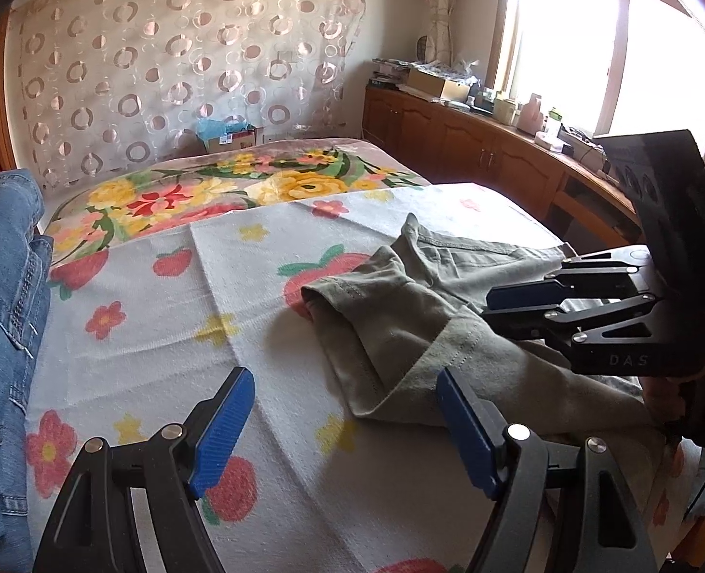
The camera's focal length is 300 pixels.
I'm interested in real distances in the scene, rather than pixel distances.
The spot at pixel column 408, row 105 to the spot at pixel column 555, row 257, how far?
~64.7 inches
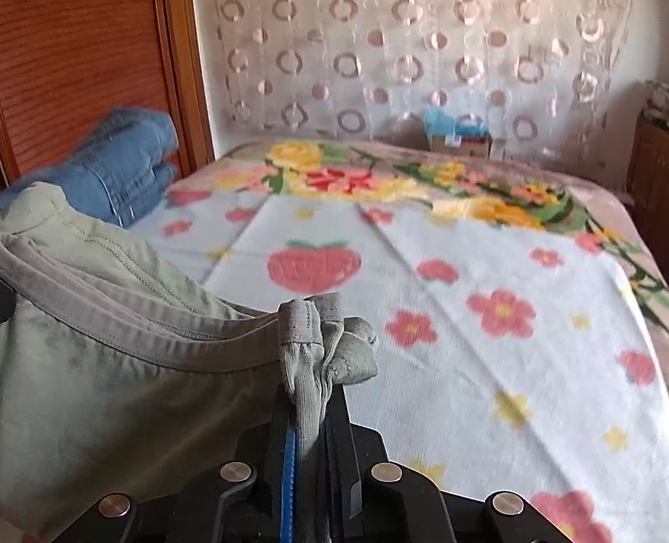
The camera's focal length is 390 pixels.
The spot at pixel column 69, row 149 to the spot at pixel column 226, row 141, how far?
~60.3 inches
